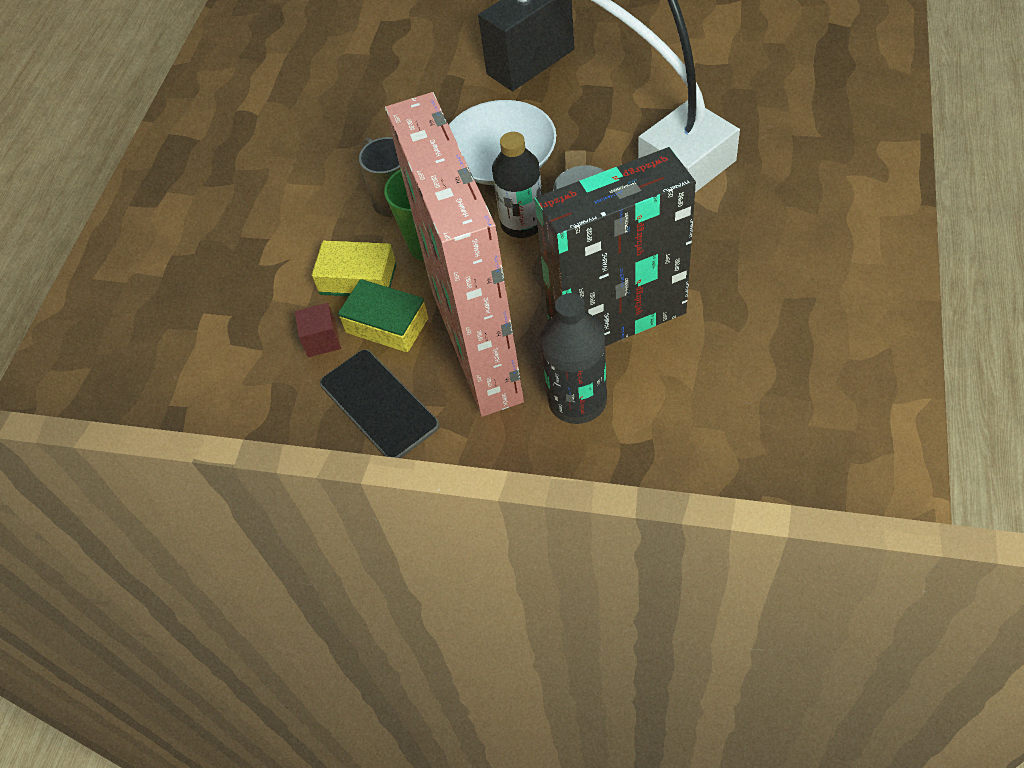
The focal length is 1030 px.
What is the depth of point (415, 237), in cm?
129.0
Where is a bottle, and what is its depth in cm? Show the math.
Location: (574, 361)
Endpoints: (543, 359), (605, 357)
Size in pixels = sqrt((605 - 543)**2 + (359 - 357)**2) = 62 px
True size ~ 6.6 cm
Depth = focal length * true size / size in pixels = 1030 * 6.6 / 62 = 109.6 cm
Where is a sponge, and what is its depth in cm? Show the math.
Location: (383, 315)
Endpoints: (345, 302), (422, 327)
Size in pixels = sqrt((422 - 345)**2 + (327 - 302)**2) = 81 px
True size ~ 9.9 cm
Depth = focal length * true size / size in pixels = 1030 * 9.9 / 81 = 125.9 cm
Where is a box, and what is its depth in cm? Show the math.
Location: (621, 243)
Endpoints: (544, 281), (692, 225)
Size in pixels = sqrt((692 - 544)**2 + (281 - 225)**2) = 158 px
True size ~ 17.2 cm
Depth = focal length * true size / size in pixels = 1030 * 17.2 / 158 = 112.1 cm
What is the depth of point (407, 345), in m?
1.246
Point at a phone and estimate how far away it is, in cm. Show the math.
Location: (379, 404)
Endpoints: (356, 425), (401, 383)
Size in pixels = sqrt((401 - 356)**2 + (425 - 383)**2) = 62 px
True size ~ 7.4 cm
Depth = focal length * true size / size in pixels = 1030 * 7.4 / 62 = 122.9 cm
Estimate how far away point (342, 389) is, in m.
1.225
